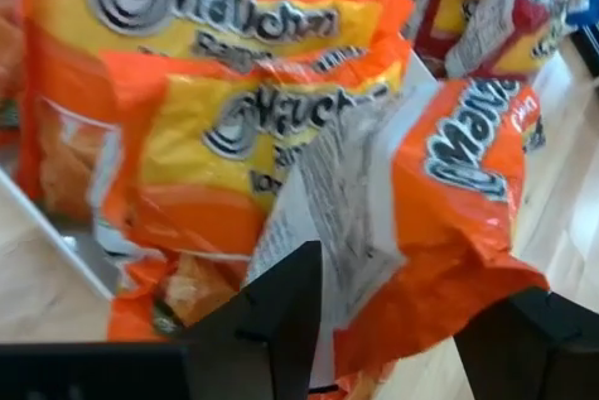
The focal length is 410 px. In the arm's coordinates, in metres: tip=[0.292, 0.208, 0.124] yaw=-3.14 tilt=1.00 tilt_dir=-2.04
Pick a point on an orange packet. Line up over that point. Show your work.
Orange packet: pixel (454, 211)
Spot straight below the gripper: (382, 260)
Error right in the picture ≈ -0.011 m (as if seen from straight overhead; perspective puts the point's pixel right of the landing spot)
Error up in the picture ≈ -0.002 m
Picture right, in the arm's axes = (cos(yaw), sin(yaw)) = (cos(-3.14), sin(-3.14)) = (-1.000, -0.002)
Picture up, in the arm's axes = (-sin(yaw), cos(yaw)) = (0.002, -1.000)
Move = error right × picture right + error up × picture up = -0.011 × (-1.000, -0.002) + (-0.002) × (0.002, -1.000) = (0.011, 0.002) m
Target = tip + move = (0.292, 0.208) + (0.011, 0.002) = (0.303, 0.210) m
Distance to move = √(0.011² + 0.002²) = 0.011 m
Already lined up (within 0.02 m)? 0.011 < 0.02, so yes
